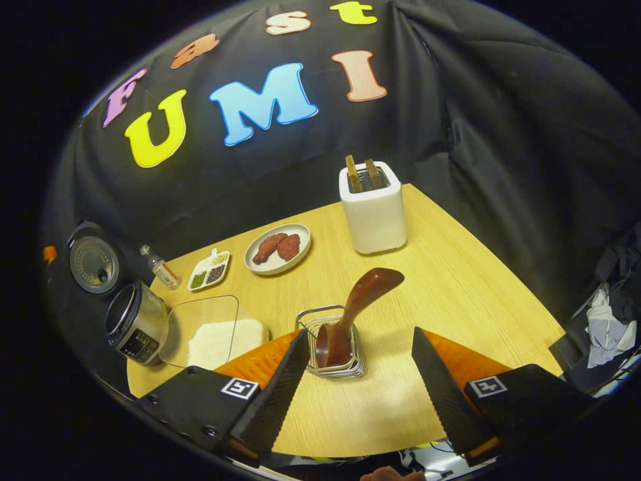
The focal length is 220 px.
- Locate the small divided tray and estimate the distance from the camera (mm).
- (209, 270), 625 mm
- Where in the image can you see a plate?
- (278, 248)
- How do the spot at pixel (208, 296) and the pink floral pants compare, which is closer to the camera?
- Pink floral pants not visible
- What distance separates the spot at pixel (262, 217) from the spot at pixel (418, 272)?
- 660 mm
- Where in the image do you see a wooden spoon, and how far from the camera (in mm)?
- (352, 311), 206 mm
